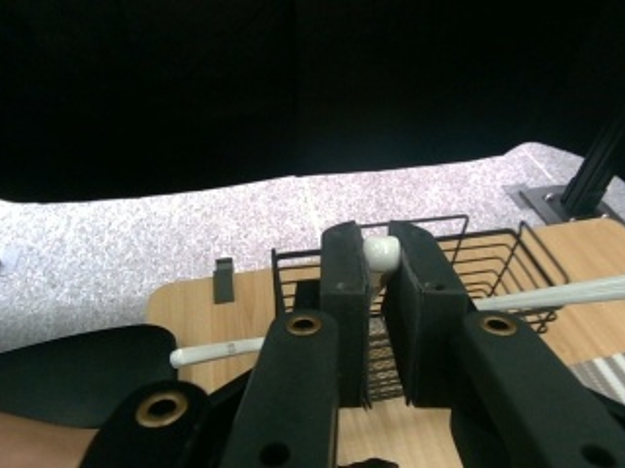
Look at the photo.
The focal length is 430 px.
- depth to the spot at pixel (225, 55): 100 cm
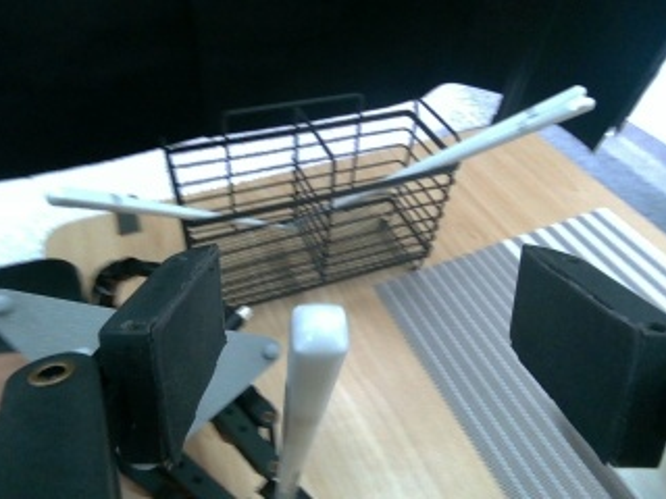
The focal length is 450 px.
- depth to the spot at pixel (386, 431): 32 cm
